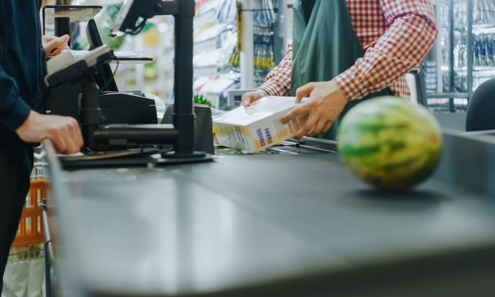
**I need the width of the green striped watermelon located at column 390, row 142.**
The real-world width of the green striped watermelon located at column 390, row 142 is close to 0.21 meters.

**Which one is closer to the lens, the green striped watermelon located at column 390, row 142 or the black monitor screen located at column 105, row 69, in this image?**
In this photo, of the green striped watermelon located at column 390, row 142 and the black monitor screen located at column 105, row 69, the one closer to the camera is the green striped watermelon.

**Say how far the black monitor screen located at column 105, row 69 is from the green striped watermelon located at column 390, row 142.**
The black monitor screen located at column 105, row 69 and the green striped watermelon located at column 390, row 142 are 1.37 meters apart.

